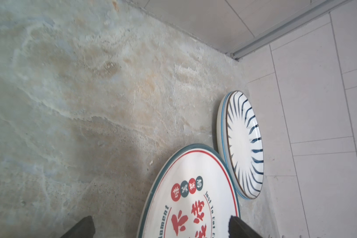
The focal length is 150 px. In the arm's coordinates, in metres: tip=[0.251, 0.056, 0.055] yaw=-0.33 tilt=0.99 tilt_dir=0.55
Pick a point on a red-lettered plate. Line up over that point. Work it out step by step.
Red-lettered plate: at (187, 205)
Spot straight below the gripper: (121, 214)
Offset right in the image ≈ 0.084 m
Offset up in the image ≈ -0.003 m
Image right, in the arm's axes = (cos(yaw), sin(yaw)) = (cos(-0.33), sin(-0.33)) = (0.946, -0.324)
Image up, in the arm's axes = (-sin(yaw), cos(yaw)) = (0.324, 0.946)
Move = offset right · image right + offset up · image up = 0.084 · (0.946, -0.324) + (-0.003) · (0.324, 0.946) = (0.078, -0.030) m
New position = tip + move = (0.251, 0.056) + (0.078, -0.030) = (0.329, 0.026) m
Length of the move = √(0.078² + (-0.030)²) = 0.084 m
Lined up already (within 0.02 m)? 0.084 ≥ 0.02, so no
